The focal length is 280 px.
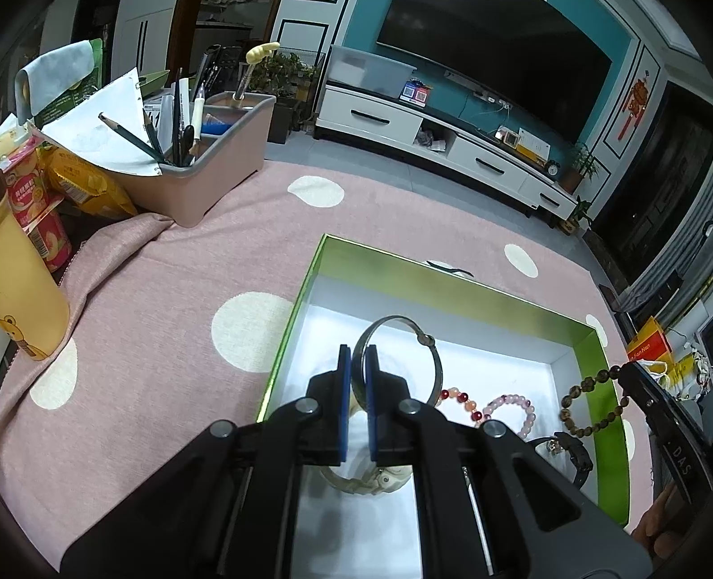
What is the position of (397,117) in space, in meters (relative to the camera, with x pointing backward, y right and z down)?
(-1.368, 0.237, -1.003)

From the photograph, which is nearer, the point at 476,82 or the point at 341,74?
the point at 341,74

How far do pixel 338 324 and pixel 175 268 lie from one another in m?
0.15

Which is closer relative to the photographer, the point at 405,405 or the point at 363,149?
the point at 405,405

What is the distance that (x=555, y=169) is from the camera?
1567 mm

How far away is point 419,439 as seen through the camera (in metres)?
0.07

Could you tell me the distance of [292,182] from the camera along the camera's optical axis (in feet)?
1.08

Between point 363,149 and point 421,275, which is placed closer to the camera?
point 421,275

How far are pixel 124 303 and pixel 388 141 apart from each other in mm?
1649

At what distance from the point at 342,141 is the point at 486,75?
3.619 feet

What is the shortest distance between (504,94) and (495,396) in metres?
2.01

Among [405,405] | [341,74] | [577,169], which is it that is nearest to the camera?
[405,405]

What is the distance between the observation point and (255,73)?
47.33 inches

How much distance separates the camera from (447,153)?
151.7 cm

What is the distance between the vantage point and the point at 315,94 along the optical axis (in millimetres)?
1384

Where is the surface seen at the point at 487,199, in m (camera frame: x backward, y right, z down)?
(-1.690, 0.909, -0.621)

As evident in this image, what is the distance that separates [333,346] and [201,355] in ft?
0.32

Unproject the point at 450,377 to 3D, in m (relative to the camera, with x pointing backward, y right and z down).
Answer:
(-0.208, 0.076, 0.072)

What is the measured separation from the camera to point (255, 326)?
19.3 cm

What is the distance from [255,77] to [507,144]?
1756 mm

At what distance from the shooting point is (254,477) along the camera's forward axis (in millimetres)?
49

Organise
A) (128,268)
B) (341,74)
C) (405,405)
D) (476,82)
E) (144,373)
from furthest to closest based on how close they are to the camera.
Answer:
(476,82)
(341,74)
(128,268)
(144,373)
(405,405)

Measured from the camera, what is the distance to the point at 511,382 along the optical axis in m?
0.22
